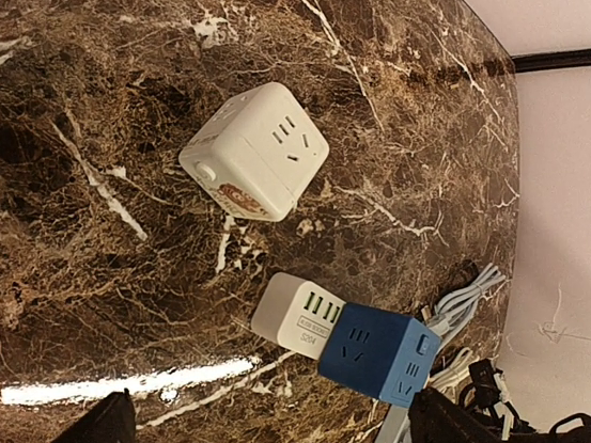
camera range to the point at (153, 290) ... 0.205 m
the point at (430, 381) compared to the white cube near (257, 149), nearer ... the white cube near (257, 149)
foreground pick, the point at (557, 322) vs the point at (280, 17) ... the point at (280, 17)
